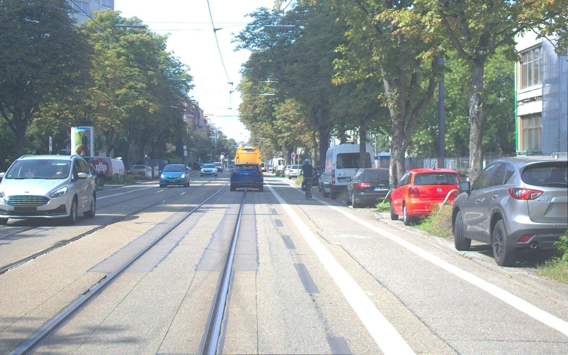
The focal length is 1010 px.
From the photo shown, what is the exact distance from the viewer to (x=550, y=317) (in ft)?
33.8

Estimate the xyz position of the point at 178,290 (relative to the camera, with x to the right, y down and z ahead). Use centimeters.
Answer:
(-120, 134, 1173)

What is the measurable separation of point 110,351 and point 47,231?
13.3m

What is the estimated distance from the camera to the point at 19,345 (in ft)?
26.9

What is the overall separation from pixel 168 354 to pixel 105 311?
2336 millimetres

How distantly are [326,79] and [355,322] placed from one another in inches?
1693

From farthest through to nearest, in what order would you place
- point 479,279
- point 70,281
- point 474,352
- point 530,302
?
1. point 479,279
2. point 70,281
3. point 530,302
4. point 474,352

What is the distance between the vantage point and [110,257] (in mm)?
15261

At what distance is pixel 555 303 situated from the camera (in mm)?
11365

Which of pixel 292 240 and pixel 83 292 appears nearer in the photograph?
pixel 83 292

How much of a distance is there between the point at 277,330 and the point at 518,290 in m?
4.56

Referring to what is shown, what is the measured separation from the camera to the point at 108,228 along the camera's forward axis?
70.9 ft

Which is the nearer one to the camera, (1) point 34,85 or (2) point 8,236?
(2) point 8,236

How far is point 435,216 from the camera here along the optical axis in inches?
918

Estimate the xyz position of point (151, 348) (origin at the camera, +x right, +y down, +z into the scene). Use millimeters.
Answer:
(-1043, 1389, 8121)

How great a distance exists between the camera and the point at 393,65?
30.7 meters

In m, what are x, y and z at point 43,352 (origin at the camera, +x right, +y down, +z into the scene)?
(-1.87, 1.39, 7.93)

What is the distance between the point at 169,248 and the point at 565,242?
257 inches

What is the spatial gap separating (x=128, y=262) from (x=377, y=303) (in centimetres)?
506

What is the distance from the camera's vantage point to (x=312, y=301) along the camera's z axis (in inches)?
428

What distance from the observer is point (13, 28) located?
5131cm

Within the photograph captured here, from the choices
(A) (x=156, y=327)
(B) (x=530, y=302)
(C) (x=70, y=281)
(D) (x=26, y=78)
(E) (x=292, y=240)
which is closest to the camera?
(A) (x=156, y=327)

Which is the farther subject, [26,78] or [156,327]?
[26,78]
